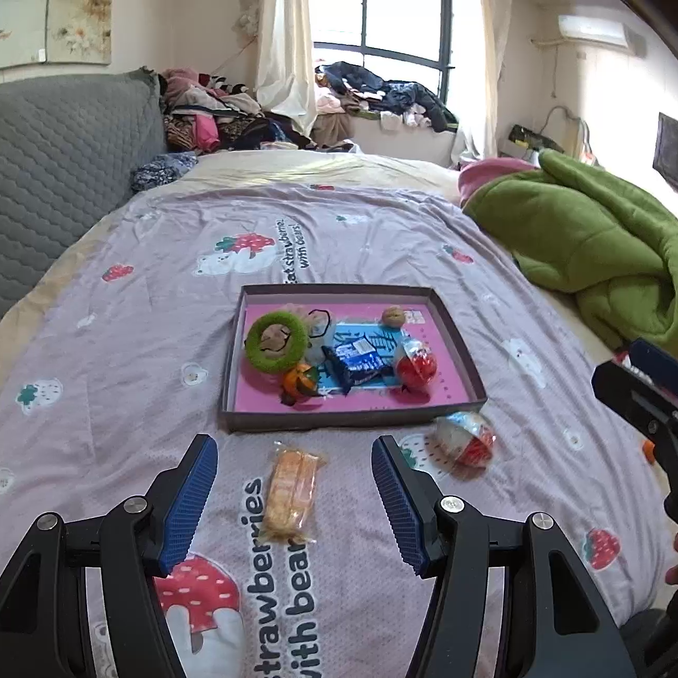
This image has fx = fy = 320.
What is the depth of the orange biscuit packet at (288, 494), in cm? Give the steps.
Real size: about 4.1 cm
Opposite edges: (266, 491), (313, 499)
Size in the image = sqrt((313 - 266)^2 + (499 - 491)^2) = 48 px
Depth = focal length * real size / size in the image = 320 * 4.1 / 48 = 27.3 cm
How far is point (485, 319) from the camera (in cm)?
46.5
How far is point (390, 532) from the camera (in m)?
0.247
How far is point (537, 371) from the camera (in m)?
0.387
